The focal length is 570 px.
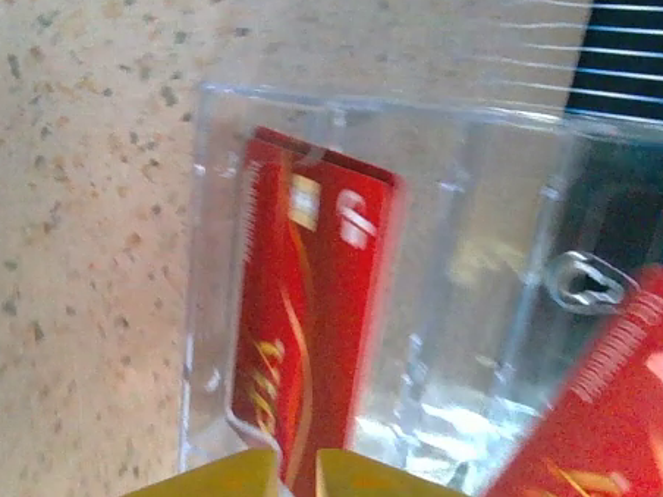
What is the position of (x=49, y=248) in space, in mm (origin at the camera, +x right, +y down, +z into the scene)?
(-54, 0, 106)

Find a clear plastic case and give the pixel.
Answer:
(465, 283)

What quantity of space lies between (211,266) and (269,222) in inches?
1.05

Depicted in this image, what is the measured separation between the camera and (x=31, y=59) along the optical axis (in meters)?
0.094

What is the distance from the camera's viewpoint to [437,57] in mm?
248

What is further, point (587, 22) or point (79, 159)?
point (587, 22)

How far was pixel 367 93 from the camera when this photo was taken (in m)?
0.202

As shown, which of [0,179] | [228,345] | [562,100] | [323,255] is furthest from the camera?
[562,100]

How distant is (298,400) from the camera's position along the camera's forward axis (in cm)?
13.7

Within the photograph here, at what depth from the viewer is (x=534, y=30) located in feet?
1.220

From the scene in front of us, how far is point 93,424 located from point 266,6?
0.110m

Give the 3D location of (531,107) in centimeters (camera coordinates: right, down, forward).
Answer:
(14.3, -10.1, 42.5)

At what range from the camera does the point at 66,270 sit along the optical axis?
0.364 feet

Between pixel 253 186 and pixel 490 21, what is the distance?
209 mm

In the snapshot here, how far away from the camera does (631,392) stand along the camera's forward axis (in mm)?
125

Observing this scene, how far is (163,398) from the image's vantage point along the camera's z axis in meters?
0.148

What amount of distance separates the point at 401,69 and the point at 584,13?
35.3 centimetres

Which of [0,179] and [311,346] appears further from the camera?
[311,346]
